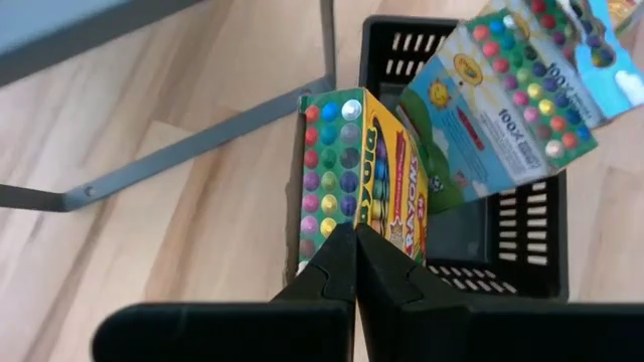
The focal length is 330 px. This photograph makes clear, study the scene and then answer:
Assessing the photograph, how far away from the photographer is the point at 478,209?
22.5cm

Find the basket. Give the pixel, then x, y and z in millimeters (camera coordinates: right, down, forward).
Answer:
[523, 241], at (116, 34, 189)

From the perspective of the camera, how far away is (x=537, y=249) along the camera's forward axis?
18.6 cm

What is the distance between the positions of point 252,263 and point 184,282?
4.8 centimetres

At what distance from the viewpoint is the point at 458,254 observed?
0.723 feet

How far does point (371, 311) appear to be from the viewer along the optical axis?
0.079 m

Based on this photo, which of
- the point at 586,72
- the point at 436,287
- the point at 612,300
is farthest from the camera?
the point at 612,300

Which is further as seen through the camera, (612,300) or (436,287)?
(612,300)

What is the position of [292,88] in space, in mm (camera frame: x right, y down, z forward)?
(-24, -72, 247)

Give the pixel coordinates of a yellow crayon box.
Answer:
(363, 181)

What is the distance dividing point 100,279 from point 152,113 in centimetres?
12.5

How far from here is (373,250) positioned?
83 mm

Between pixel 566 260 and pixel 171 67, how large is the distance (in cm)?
28.8

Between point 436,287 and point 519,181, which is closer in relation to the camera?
point 436,287

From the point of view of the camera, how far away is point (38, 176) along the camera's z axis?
0.239 metres

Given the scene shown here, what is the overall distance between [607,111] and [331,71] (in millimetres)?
170

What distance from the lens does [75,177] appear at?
0.782 feet

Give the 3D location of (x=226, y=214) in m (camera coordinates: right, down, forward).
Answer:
(-0.069, 0.022, 0.232)

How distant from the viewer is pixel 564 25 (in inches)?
5.38
